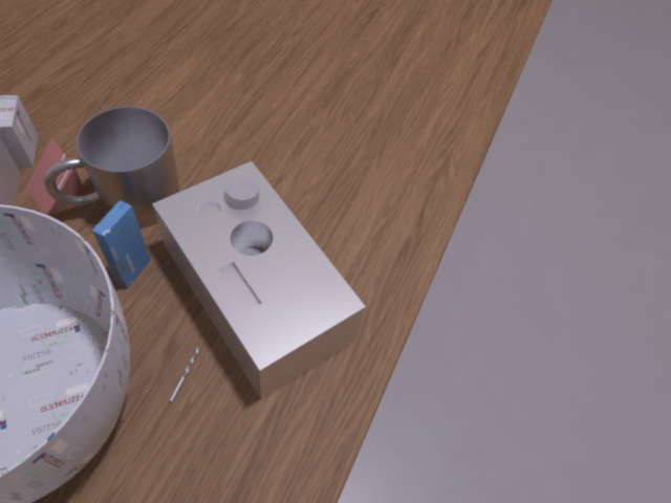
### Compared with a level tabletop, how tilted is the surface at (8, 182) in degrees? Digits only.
90

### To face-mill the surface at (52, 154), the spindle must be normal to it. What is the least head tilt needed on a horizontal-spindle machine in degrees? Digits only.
44

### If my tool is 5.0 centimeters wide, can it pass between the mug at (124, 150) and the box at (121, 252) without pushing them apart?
no

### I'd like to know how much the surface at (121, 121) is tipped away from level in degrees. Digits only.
90

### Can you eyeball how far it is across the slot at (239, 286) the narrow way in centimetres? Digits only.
1.5

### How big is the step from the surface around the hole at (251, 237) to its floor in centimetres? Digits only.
4.2

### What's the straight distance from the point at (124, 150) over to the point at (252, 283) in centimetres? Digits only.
22.9

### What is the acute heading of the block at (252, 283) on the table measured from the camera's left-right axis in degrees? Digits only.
55

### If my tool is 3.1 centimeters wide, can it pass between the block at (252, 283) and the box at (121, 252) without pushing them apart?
no

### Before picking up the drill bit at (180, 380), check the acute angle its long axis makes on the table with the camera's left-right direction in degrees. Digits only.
71

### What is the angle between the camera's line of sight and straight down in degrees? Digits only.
33

